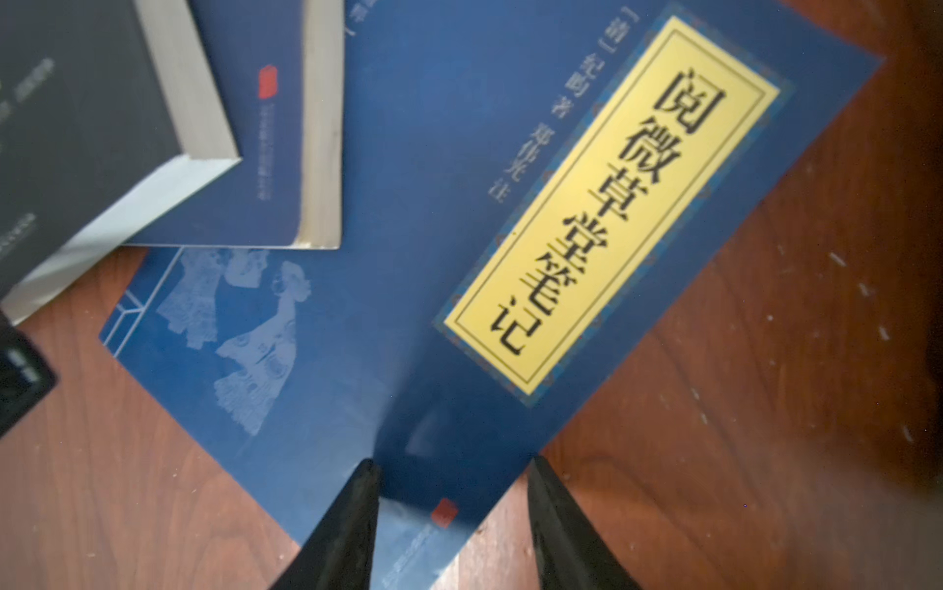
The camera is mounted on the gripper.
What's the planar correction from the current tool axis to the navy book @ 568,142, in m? Move the gripper 0.028 meters to the right and 0.082 meters up.
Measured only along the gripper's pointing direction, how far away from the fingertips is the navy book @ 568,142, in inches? Roughly 1.3 inches ahead of the tips.
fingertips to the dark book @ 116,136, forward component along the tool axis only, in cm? The dark book @ 116,136 is 2.3 centimeters ahead.
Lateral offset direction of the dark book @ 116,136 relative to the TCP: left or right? For the dark book @ 116,136, it's left.
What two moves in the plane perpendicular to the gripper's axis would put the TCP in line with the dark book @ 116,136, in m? Aligning the claw with the dark book @ 116,136 in gripper coordinates takes 0.083 meters to the left and 0.084 meters up.
